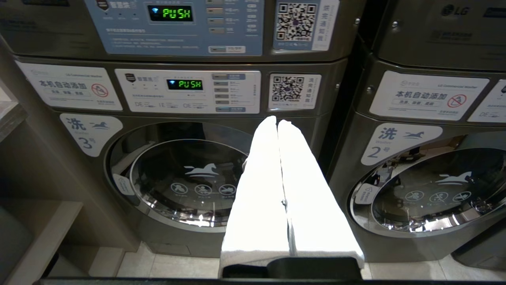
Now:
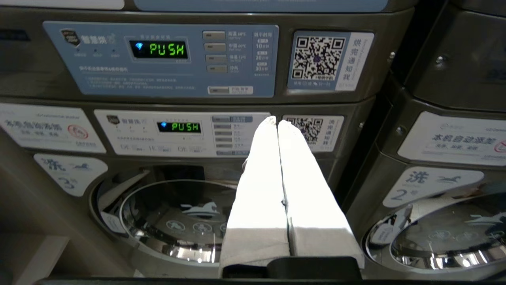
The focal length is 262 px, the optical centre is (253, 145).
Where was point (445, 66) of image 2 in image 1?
[399, 29]
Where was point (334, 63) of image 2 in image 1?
[309, 26]
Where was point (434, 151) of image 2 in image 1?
[398, 107]
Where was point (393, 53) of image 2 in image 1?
[358, 19]
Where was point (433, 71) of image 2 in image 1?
[390, 34]
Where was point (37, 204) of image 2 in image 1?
[57, 167]
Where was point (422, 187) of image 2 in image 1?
[393, 143]
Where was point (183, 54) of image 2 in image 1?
[189, 17]
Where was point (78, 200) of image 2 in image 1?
[94, 161]
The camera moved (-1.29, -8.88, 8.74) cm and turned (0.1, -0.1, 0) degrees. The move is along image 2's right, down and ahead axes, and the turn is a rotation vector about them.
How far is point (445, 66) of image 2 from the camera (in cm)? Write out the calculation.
In image 1: (399, 29)
Lens distortion: small
Without the rotation = (399, 29) rotated by (-0.1, 0.1, 0) degrees = (399, 29)
Shift in x = 399 - 445 = -46 px
Pixels from centre = 399 - 253 = 146 px
Depth = (focal length × move right - pixels from centre × move ahead) / shift = (262 × (-1.29) - 146 × 8.74) / (-46) = (-337.98 - 1276.04) / (-46) = -1614.02 / (-46) = 35.1 cm
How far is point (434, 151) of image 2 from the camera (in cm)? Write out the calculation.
In image 1: (398, 107)
Lens distortion: small
Without the rotation = (398, 107) rotated by (-0.1, 0.1, 0) degrees = (399, 107)
Shift in y = 107 - 151 = -44 px
Pixels from centre = 107 - 145 = -38 px
Depth = (focal length × move down - pixels from centre × move ahead) / shift = (262 × (-8.88) - (-38) × 8.74) / (-44) = (-2326.56 - (-332.12)) / (-44) = -1994.44 / (-44) = 45.3 cm
